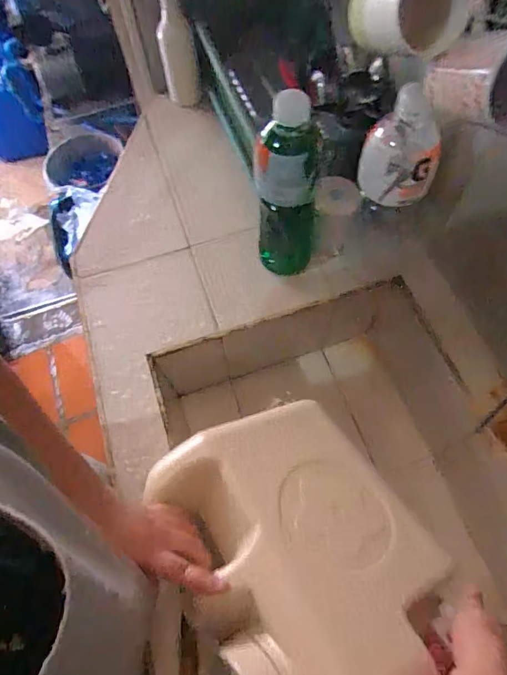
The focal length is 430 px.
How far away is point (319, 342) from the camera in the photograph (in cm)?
88.8

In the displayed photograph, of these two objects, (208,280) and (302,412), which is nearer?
(302,412)

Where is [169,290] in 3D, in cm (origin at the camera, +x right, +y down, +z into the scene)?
(-14.4, -8.0, 74.1)

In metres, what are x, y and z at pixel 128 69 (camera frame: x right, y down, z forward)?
(-0.292, -0.630, 1.016)

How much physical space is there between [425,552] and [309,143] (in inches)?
18.00

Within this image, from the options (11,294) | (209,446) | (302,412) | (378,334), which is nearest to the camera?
(209,446)

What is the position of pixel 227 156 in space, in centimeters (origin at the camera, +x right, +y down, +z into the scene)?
(-4.9, -34.6, 82.8)

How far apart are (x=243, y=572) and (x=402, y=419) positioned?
0.500 metres

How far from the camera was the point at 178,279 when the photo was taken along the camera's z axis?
0.748 metres

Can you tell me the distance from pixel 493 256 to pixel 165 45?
2.438 ft

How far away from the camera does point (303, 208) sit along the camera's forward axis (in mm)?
585

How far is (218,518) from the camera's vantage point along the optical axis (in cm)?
44.2

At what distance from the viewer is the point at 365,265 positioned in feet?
2.442

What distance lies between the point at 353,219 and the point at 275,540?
1.618 feet

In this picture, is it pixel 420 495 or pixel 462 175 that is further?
pixel 420 495

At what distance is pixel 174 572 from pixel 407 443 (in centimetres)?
54.4

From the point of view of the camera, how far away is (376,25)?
45.1 cm

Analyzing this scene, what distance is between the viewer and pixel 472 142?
0.533 metres

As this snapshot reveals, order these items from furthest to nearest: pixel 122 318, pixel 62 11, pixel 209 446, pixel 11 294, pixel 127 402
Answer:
pixel 11 294 > pixel 62 11 > pixel 122 318 > pixel 127 402 > pixel 209 446

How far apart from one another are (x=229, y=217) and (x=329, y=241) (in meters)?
0.214

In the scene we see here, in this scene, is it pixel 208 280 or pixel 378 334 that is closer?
pixel 208 280

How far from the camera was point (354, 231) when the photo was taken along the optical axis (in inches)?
27.99

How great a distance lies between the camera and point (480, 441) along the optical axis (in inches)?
28.85
